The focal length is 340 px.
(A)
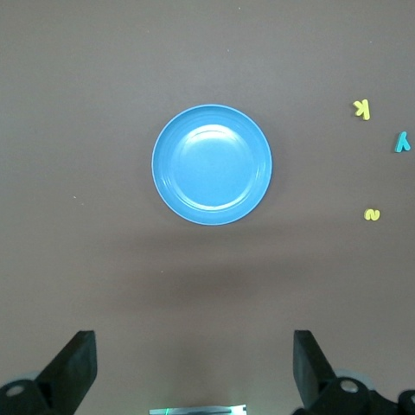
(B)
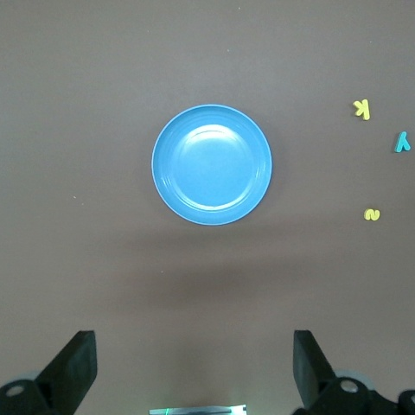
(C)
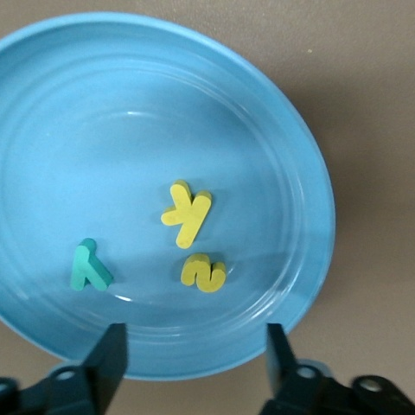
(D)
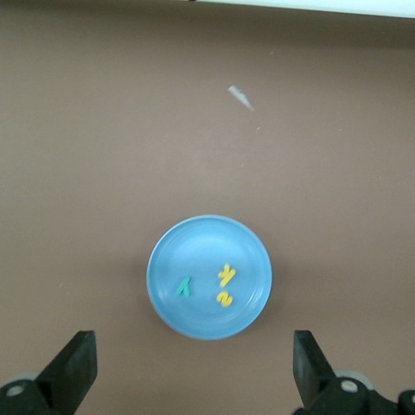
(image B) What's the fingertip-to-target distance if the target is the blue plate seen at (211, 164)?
0.426 m
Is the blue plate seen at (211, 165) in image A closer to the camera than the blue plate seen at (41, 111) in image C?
no
